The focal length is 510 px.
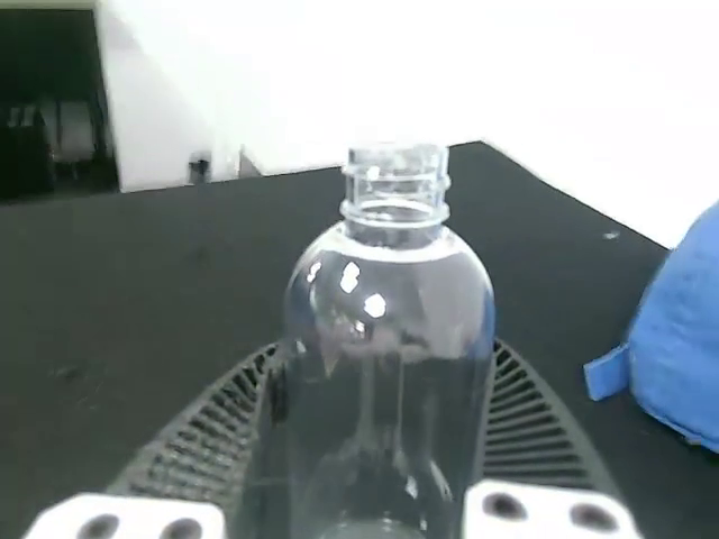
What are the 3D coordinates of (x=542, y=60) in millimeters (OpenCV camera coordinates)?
(180, -194, 487)

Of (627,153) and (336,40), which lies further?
(336,40)

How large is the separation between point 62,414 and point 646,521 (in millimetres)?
238

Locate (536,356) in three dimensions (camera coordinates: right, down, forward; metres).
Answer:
(0.096, 0.049, 0.268)

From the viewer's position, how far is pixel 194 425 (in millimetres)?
97

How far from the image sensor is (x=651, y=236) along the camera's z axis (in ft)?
1.360

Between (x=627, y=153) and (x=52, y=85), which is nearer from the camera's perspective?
(x=627, y=153)

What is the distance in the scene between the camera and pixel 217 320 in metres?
0.264

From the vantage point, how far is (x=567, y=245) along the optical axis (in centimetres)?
36.9

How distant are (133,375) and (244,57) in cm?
118.6

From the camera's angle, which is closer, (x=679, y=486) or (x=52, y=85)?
(x=679, y=486)

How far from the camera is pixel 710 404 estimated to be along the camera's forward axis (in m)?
0.211

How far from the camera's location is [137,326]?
25.6 centimetres

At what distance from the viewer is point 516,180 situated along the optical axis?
448 mm

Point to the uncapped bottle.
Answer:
[387,327]

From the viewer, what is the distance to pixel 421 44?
643 millimetres

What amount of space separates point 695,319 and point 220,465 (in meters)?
0.215

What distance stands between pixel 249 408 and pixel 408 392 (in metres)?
0.032
